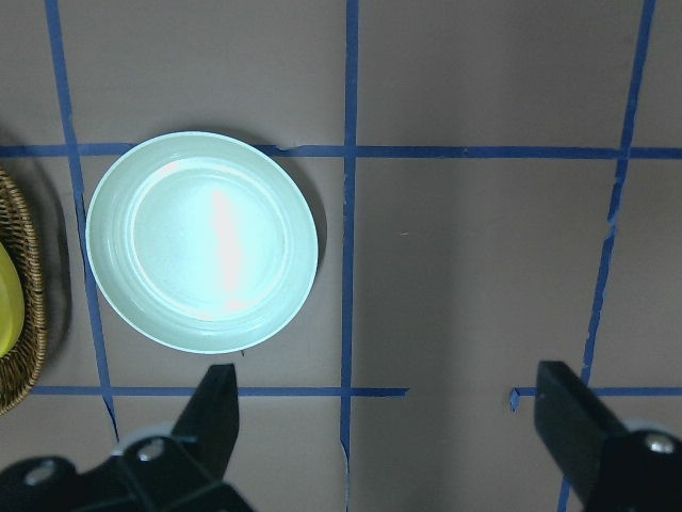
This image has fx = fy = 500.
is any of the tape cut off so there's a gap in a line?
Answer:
yes, one of the horizontal lines has a gap in it.
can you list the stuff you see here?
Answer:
there's a pale green plate, part of a woven basket with something yellow in it, blue tape lines and two dark gripper fingers.
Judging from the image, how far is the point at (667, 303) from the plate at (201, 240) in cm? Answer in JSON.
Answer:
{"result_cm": 44.3}
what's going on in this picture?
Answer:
a gripper is over a grey surface marked with a grid of blue tape, with a pale mint plate on it and part of a woven basket holding something yellow at the left edge.
